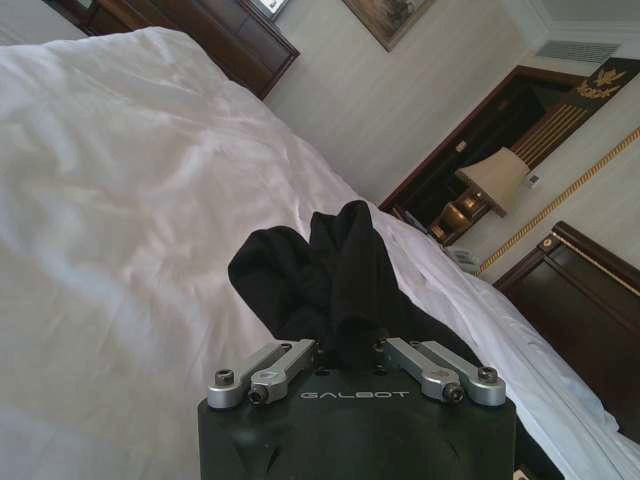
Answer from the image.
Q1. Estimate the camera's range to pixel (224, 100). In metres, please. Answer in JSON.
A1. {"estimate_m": 1.06}

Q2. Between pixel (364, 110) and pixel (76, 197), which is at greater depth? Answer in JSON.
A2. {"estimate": "pixel (364, 110)"}

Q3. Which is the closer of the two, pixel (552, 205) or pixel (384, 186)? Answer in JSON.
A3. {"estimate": "pixel (552, 205)"}

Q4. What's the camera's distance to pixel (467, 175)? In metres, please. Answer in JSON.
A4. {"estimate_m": 2.55}

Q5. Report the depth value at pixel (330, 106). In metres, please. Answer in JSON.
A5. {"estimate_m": 3.38}

